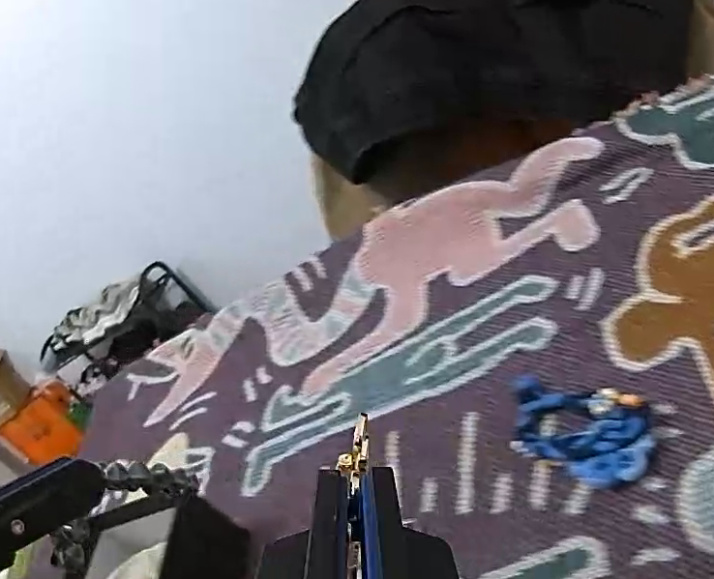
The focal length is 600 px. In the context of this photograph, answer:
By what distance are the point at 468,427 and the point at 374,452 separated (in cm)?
5.9

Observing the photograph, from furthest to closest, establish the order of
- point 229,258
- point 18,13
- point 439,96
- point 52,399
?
point 52,399
point 229,258
point 18,13
point 439,96

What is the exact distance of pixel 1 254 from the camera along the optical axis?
2005 millimetres

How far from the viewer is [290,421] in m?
0.405

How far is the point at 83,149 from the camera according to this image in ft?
5.805

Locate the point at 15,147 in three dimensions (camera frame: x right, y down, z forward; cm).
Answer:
(-115.2, -50.5, 175.5)

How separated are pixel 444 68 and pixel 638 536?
1.685ft

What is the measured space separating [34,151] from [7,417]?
4.220 feet

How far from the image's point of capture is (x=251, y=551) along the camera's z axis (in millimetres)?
328

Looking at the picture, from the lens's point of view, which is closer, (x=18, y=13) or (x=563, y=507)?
(x=563, y=507)

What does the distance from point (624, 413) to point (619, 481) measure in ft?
0.100

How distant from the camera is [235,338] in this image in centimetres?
53.7

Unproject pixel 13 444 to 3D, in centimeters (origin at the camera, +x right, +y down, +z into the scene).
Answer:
(-163.6, 70.9, 242.7)

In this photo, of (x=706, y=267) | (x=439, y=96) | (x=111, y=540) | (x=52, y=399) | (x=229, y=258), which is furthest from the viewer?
(x=52, y=399)

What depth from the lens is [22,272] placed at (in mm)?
2048

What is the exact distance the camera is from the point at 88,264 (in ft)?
6.629

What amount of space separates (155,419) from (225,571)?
0.838 feet

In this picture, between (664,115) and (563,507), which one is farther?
(664,115)

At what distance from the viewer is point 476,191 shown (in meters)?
0.447

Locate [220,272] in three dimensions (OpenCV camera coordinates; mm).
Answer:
(-473, -63, 2034)

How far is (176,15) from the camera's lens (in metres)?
1.527

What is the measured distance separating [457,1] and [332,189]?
0.257m

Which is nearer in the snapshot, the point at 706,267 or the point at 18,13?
the point at 706,267
